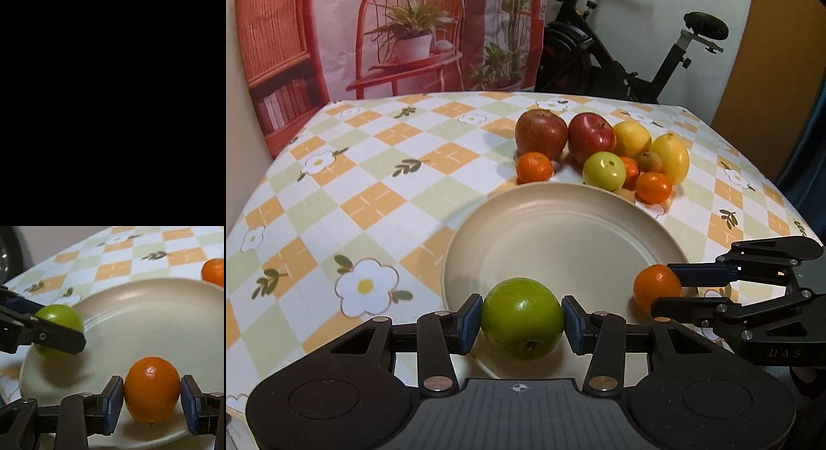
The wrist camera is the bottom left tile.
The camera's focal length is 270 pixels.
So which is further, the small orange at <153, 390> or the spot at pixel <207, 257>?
The spot at pixel <207, 257>
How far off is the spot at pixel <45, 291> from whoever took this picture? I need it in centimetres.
41.3 centimetres
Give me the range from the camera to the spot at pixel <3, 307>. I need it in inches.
6.8 inches
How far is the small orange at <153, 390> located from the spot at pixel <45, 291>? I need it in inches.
12.6 inches
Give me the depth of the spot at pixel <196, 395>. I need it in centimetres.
10.6 centimetres
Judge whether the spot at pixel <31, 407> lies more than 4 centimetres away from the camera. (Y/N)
Y
